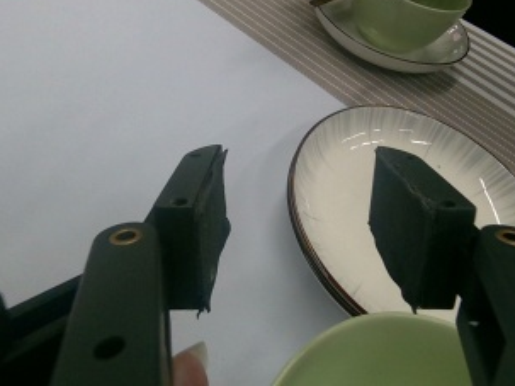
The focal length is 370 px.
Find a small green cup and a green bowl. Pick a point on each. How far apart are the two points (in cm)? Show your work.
Small green cup: pixel (401, 22), depth ≈ 34.7 cm
Green bowl: pixel (386, 347), depth ≈ 13.8 cm
Gap across the image ≈ 22.7 cm
Depth gap = 34.7 - 13.8 = 20.9 cm
Straight-line distance = √(gap across the image² + depth gap²) = √(22.7² + 20.9²) = 30.9 cm
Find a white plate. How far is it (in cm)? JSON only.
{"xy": [333, 160], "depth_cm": 26.3}
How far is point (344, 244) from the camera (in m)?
0.23
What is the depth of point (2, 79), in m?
0.27
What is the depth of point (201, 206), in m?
0.08
